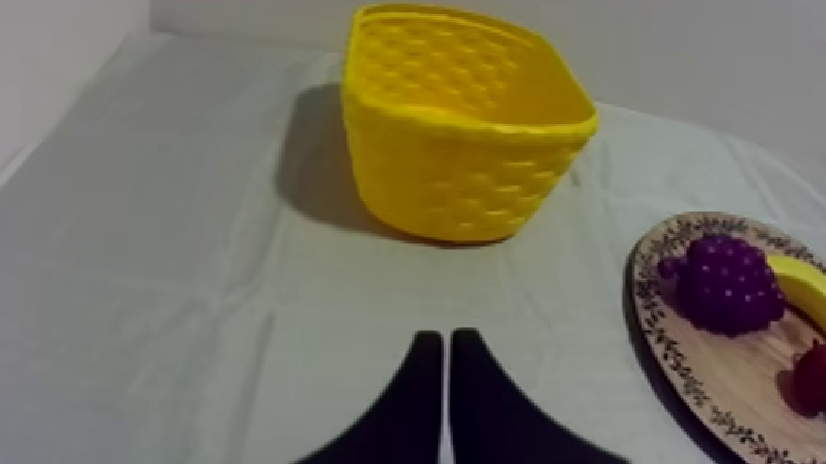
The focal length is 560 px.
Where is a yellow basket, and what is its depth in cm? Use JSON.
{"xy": [444, 164], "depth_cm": 37.0}
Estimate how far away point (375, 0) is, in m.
0.641
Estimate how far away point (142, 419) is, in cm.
27.3
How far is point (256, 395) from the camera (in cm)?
30.4
